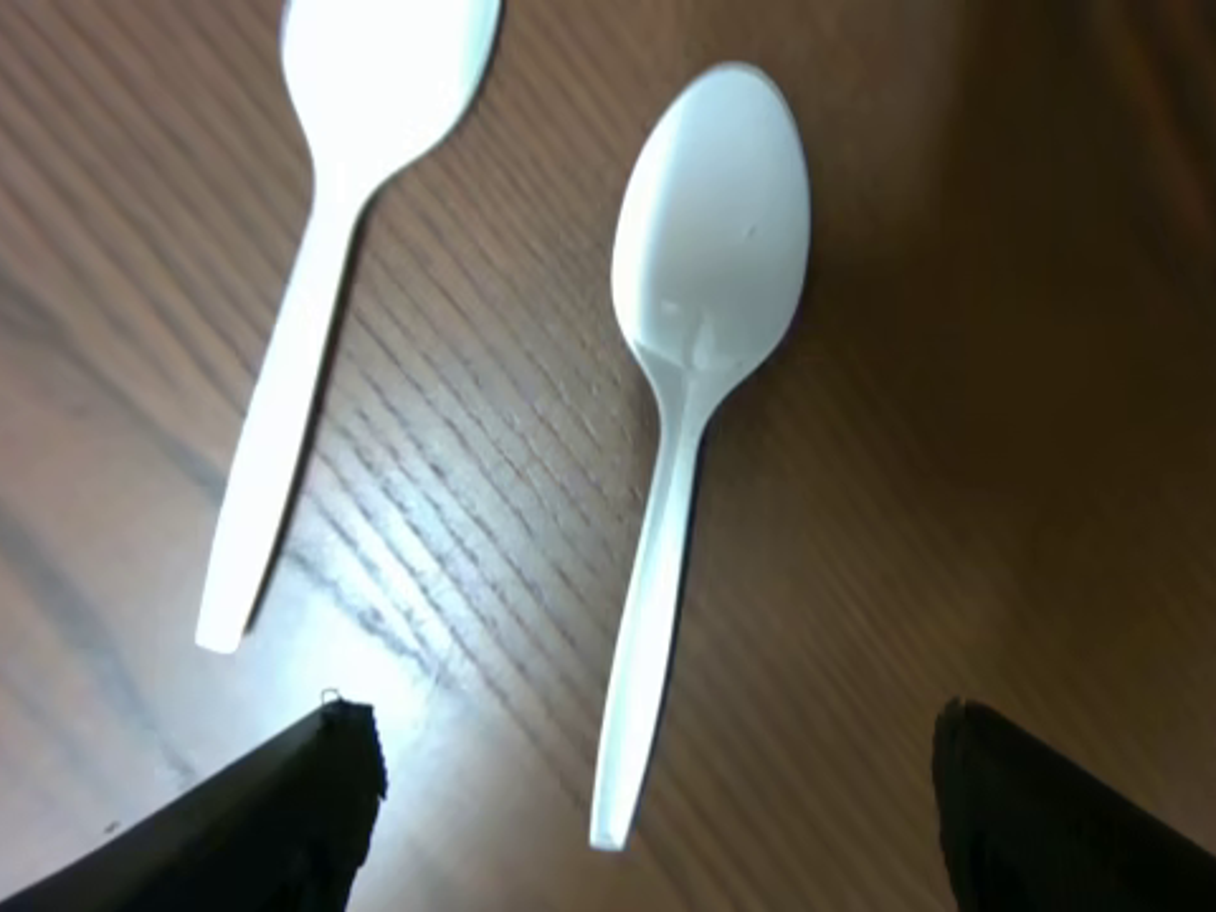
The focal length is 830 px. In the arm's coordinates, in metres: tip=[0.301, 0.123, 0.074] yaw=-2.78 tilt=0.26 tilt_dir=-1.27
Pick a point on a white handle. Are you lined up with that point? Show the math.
White handle: pixel (290, 376)
Where the gripper would land: (635, 540)
Gap right in the image ≈ -0.072 m
Gap up in the image ≈ 0.034 m
Image right, in the arm's axes = (cos(yaw), sin(yaw)) = (cos(-2.78), sin(-2.78)) = (-0.935, -0.354)
Image up, in the arm's axes = (-sin(yaw), cos(yaw)) = (0.354, -0.935)
Move = gap right × image right + gap up × image up = -0.072 × (-0.935, -0.354) + 0.034 × (0.354, -0.935) = (0.079, -0.006) m
Target = tip + move = (0.301, 0.123) + (0.079, -0.006) = (0.380, 0.117) m
Length of the move = √(0.079² + (-0.006)²) = 0.079 m
Lined up (within 0.02 m)? 0.079 ≥ 0.02, so no
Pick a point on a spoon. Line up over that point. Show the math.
Spoon: pixel (710, 249)
Where the gripper would land: (635, 540)
Gap right in the image ≈ 0.014 m
Gap up in the image ≈ 0.061 m
Image right, in the arm's axes = (cos(yaw), sin(yaw)) = (cos(-2.78), sin(-2.78)) = (-0.935, -0.354)
Image up, in the arm's axes = (-sin(yaw), cos(yaw)) = (0.354, -0.935)
Move = gap right × image right + gap up × image up = 0.014 × (-0.935, -0.354) + 0.061 × (0.354, -0.935) = (0.009, -0.062) m
Target = tip + move = (0.301, 0.123) + (0.009, -0.062) = (0.310, 0.061) m
Length of the move = √(0.009² + (-0.062)²) = 0.063 m
Lined up before the move (within 0.02 m)? 0.063 ≥ 0.02, so no
